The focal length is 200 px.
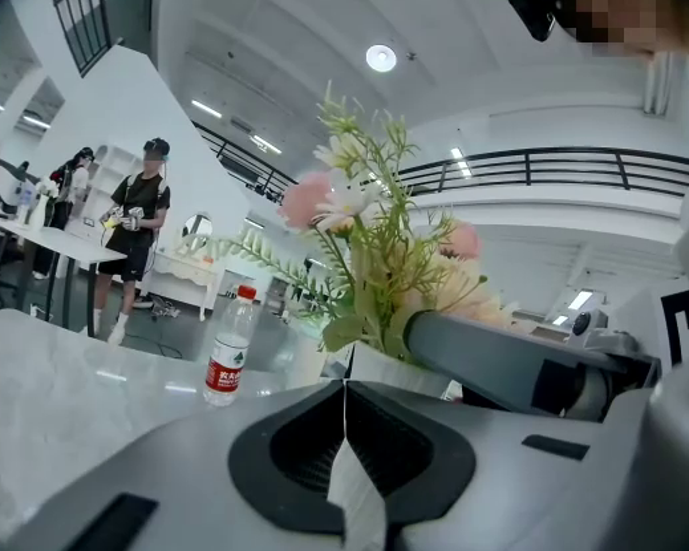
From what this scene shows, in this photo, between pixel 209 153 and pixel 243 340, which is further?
pixel 209 153

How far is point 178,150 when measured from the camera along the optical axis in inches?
92.32

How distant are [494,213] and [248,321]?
2.84m

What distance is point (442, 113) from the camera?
3620mm

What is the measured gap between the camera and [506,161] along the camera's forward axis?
2.43m

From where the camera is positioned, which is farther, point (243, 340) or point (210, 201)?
point (210, 201)

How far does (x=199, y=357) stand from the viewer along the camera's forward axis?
1690 mm

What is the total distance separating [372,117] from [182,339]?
6619 mm

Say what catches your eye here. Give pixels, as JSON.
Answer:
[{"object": "vase", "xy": [373, 365]}, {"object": "flowers", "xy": [368, 258]}]

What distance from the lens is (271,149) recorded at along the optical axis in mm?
7114

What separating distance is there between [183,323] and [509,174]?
16.525ft

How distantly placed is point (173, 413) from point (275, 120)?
27.077 ft

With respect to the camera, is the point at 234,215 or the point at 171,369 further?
the point at 234,215

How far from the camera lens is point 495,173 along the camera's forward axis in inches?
94.49

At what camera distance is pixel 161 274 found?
2.42m

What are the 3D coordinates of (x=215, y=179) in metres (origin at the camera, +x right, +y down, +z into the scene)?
(-2.127, -1.610, 2.842)

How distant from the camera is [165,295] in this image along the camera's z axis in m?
2.52

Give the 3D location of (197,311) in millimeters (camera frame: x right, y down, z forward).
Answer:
(-2504, 589, 2928)
